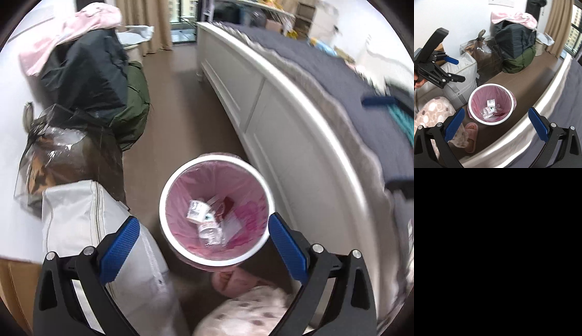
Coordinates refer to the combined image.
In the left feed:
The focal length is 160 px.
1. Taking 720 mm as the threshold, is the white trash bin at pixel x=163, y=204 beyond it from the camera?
no
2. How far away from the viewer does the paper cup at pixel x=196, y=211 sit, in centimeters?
I'd estimate 45.7 cm.
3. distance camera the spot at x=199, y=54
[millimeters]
The camera is 857 mm from the spot at x=199, y=54.
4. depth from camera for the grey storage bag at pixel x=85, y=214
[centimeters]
The camera is 19.3 cm from the grey storage bag at pixel x=85, y=214.
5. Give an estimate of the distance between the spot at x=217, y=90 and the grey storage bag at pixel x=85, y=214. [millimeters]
Straight line: 788 mm.
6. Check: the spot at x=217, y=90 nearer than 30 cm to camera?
no
